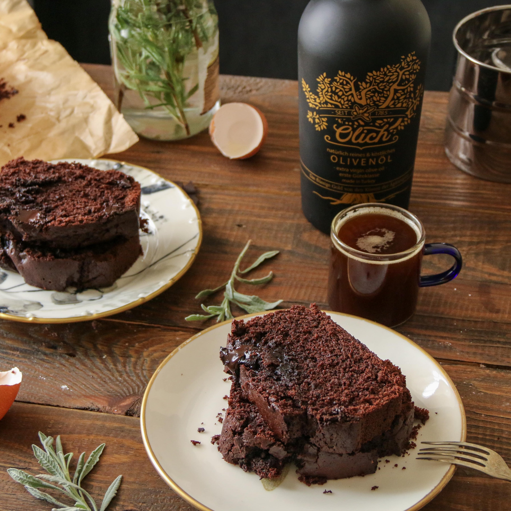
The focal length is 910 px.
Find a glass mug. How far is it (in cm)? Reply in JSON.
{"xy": [380, 270], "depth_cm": 53.4}
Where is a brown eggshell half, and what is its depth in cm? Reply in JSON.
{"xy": [238, 130], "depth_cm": 71.4}
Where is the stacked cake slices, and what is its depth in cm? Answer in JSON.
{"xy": [309, 398], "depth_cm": 47.1}
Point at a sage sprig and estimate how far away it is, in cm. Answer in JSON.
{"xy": [234, 295], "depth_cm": 58.0}
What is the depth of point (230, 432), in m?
0.478
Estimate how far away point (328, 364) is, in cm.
49.0
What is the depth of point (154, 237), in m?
0.626
